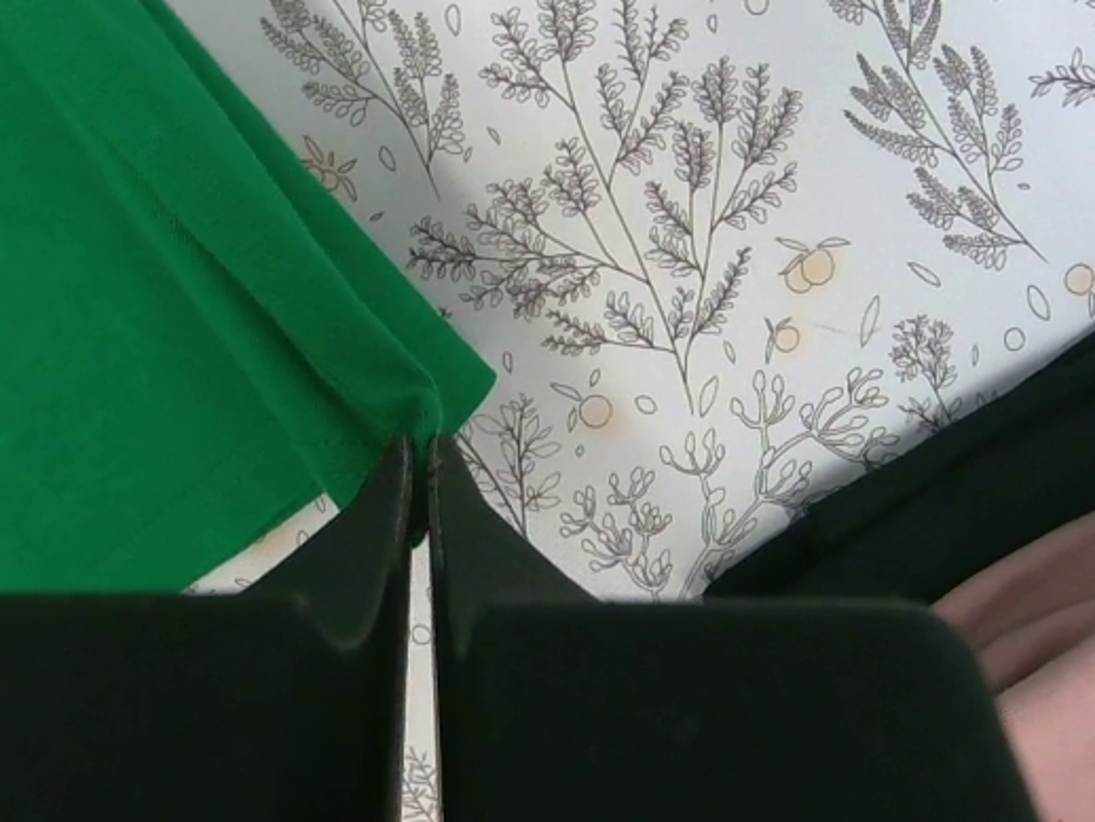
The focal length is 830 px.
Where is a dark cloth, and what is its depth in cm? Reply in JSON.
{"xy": [937, 506], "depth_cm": 22.0}
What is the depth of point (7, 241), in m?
0.205
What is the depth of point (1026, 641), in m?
0.197
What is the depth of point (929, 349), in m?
0.225
